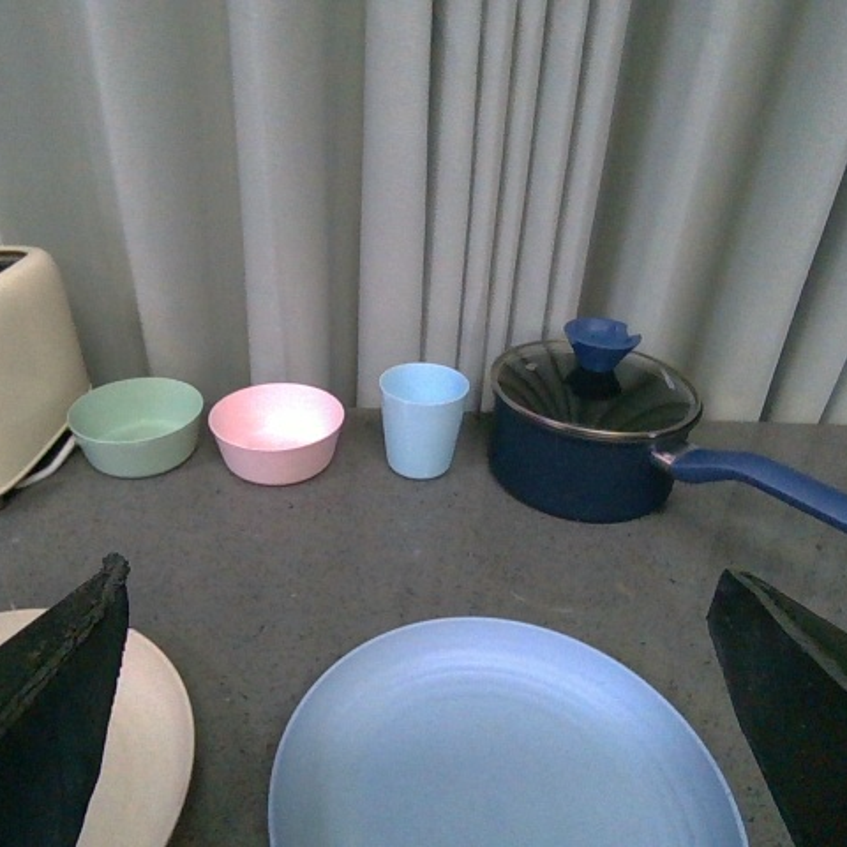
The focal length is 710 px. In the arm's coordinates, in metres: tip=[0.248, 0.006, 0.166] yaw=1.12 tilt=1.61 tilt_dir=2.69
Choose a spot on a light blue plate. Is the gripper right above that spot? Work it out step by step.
Light blue plate: pixel (459, 731)
Where the gripper would land: below the picture
Offset right in the picture ~ 0.042 m
Offset up in the picture ~ 0.186 m
Picture right, in the arm's axes = (cos(yaw), sin(yaw)) = (cos(1.12), sin(1.12)) = (0.436, 0.900)
Picture up, in the arm's axes = (-sin(yaw), cos(yaw)) = (-0.900, 0.436)
Move = offset right * picture right + offset up * picture up = 0.042 * (0.436, 0.900) + 0.186 * (-0.900, 0.436) = (-0.149, 0.119) m
New position = tip + move = (0.248, 0.006) + (-0.149, 0.119) = (0.099, 0.125) m
Length of the move = sqrt((-0.149)**2 + 0.119**2) = 0.191 m
Lined up (within 0.02 m)? 0.191 >= 0.02, so no
